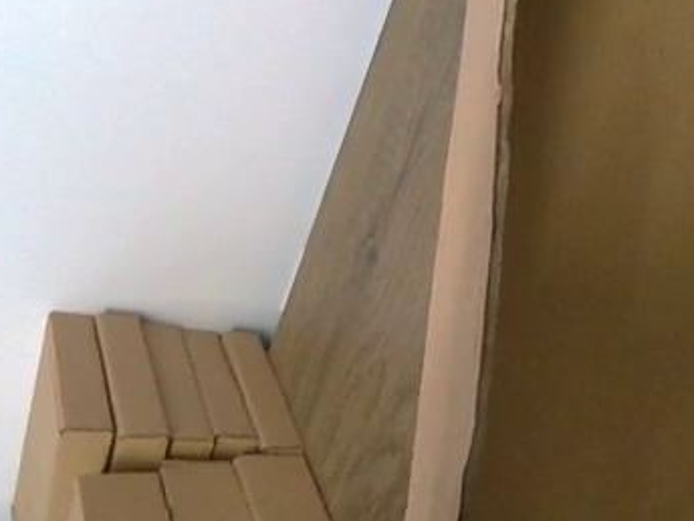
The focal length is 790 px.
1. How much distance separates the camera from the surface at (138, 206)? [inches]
That's 23.4 in.
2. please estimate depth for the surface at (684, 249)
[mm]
I'd estimate 165 mm.
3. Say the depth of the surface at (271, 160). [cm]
The depth is 60.9 cm.
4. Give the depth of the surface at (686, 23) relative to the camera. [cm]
Its depth is about 16.4 cm.
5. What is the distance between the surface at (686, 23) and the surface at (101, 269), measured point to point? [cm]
I'd say 51.6 cm.
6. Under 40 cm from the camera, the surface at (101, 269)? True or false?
False.
